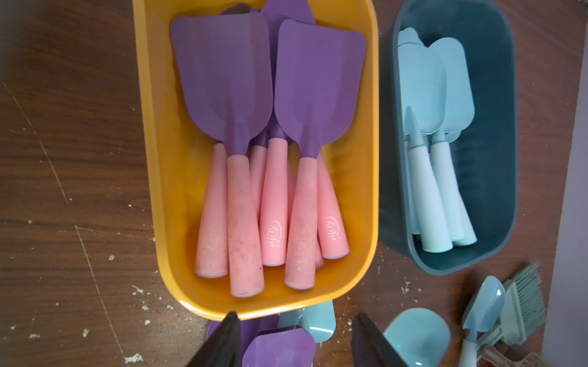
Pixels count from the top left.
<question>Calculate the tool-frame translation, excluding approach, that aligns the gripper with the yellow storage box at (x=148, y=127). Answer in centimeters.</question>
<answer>8.7cm left; 6.5cm up.</answer>
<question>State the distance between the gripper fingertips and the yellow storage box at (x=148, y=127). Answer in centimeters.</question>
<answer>12.6cm.</answer>
